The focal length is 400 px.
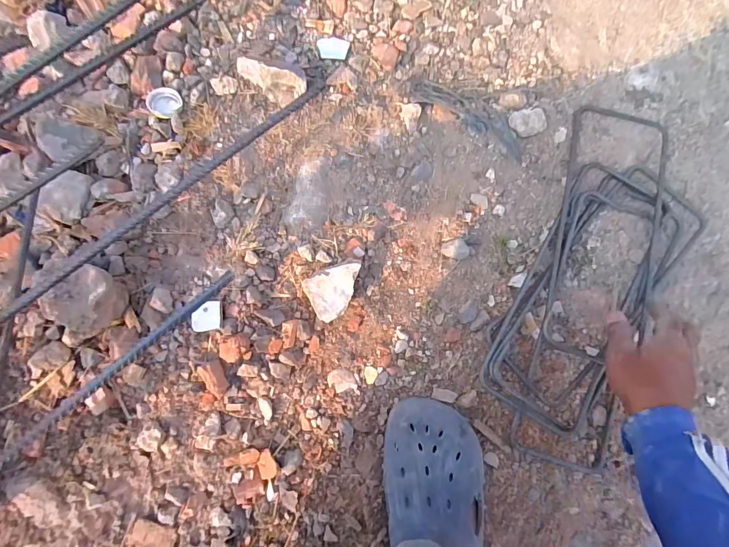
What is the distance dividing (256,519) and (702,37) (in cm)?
92.2

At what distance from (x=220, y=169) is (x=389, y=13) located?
32.1cm

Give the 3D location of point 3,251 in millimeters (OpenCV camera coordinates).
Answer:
(-435, -26, 481)

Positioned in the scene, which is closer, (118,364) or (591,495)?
(118,364)

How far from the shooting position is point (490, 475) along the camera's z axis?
0.488m

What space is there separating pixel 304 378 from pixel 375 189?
10.29 inches

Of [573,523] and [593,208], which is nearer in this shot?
[573,523]

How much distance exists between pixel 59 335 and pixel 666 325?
26.49 inches

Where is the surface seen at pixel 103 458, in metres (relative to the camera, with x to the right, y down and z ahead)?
(-0.301, 0.213, 0.459)

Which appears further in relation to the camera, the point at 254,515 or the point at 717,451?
the point at 254,515

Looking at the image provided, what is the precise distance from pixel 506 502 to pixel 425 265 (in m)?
0.307

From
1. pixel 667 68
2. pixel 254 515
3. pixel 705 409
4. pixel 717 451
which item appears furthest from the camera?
pixel 667 68

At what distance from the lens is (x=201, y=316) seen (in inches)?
18.81

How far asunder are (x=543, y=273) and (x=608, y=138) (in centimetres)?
22.6

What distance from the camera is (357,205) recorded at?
1.722ft

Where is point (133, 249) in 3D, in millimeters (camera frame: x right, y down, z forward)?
(-291, -30, 504)

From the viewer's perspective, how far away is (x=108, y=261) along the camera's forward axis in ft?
1.570

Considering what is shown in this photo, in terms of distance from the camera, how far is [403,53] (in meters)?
0.561

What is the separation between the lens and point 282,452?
0.479 meters

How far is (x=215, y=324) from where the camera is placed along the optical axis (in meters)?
0.477

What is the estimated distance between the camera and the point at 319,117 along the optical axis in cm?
53.6

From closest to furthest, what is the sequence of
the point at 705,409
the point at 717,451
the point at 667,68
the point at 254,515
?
1. the point at 717,451
2. the point at 254,515
3. the point at 705,409
4. the point at 667,68

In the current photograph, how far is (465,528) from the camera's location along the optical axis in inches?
17.01
